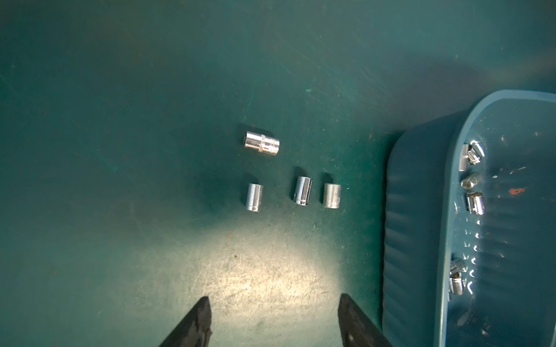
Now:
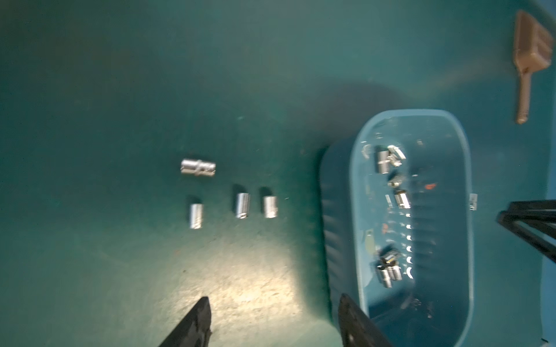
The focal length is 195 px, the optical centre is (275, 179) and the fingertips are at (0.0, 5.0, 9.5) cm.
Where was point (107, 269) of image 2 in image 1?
[159, 244]
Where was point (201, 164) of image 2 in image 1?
[265, 139]
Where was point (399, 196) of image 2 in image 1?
[471, 199]
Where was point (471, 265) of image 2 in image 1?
out of view
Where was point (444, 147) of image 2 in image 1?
[550, 144]
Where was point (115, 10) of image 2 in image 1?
out of view
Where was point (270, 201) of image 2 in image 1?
[333, 190]
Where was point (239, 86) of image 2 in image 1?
[312, 51]
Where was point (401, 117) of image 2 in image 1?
[515, 100]
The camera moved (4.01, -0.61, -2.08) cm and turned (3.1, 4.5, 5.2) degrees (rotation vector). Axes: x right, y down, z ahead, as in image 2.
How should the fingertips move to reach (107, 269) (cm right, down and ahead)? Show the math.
Match in image 1: (159, 244)
Lens distortion: small
Without the rotation = (159, 244) rotated by (-3.1, -4.5, -5.2) degrees = (142, 272)
Disparity in x = 142 − 107 = 35 px
Pixels from centre = 142 − 275 = -133 px
Depth = (focal length × move right − pixels from centre × move ahead) ÷ disparity = (195 × 4.01 − (-133) × (-2.08)) ÷ 35 = (781.95 − 276.64) ÷ 35 = 505.31 ÷ 35 = 14.4 cm
Right of the camera ≈ -12.5 cm
Down from the camera ≈ 6.2 cm
From the fingertips = (right, down, depth) − fingertips = (-12.5, 6.2, 14.4) − (0.0, 5.0, 9.5) = (-12.5, 1.2, 4.9) cm
Between the fingers? no
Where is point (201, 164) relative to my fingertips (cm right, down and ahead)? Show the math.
Match in image 1: (265, 139)
Lens distortion: small
Without the rotation = (265, 139) rotated by (-3.1, -4.5, -5.2) degrees = (247, 151)
Disparity in x = 247 − 201 = 46 px
Pixels from centre = 247 − 275 = -28 px
Depth = (focal length × move right − pixels from centre × move ahead) ÷ disparity = (195 × 4.01 − (-28) × (-2.08)) ÷ 46 = (781.95 − 58.24) ÷ 46 = 723.71 ÷ 46 = 15.7 cm
Right of the camera = (x − centre x) × depth ÷ focal length = (201 − 275) × 15.7 ÷ 195 = -6.0 cm
Down from the camera = (y − centre y) × depth ÷ focal length = (164 − 179) × 15.7 ÷ 195 = -1.2 cm
From the fingertips = (right, down, depth) − fingertips = (-6.0, -1.2, 15.7) − (0.0, 5.0, 9.5) = (-6.0, -6.2, 6.2) cm
Between the fingers? no
